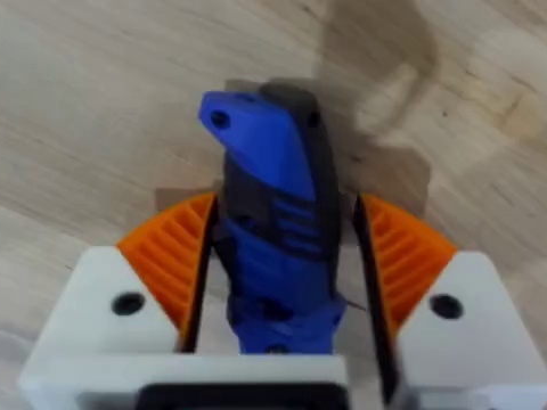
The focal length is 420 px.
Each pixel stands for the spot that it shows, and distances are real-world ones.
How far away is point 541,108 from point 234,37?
134 mm

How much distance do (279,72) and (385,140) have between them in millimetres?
56

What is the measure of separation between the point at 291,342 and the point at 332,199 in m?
0.075

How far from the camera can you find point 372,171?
19.1 centimetres

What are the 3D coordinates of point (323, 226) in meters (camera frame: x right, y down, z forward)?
(0.021, 0.009, 0.176)

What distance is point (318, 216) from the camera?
0.581 feet

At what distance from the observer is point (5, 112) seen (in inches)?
7.25

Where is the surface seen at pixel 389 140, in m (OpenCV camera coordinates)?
(0.051, -0.029, 0.184)

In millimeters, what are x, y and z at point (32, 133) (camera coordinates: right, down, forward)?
(-108, -32, 189)

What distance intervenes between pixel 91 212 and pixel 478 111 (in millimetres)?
186

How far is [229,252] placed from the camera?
0.644ft

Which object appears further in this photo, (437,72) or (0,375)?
(0,375)

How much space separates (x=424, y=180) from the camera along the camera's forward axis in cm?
19.3

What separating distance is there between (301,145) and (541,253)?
0.143 meters

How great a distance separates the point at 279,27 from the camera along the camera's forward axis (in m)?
0.164

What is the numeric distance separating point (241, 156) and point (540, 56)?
5.04 inches

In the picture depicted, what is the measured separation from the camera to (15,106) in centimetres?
18.3

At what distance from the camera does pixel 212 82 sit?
0.572 feet

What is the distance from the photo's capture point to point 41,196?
0.672 ft

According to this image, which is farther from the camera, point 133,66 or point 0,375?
point 0,375
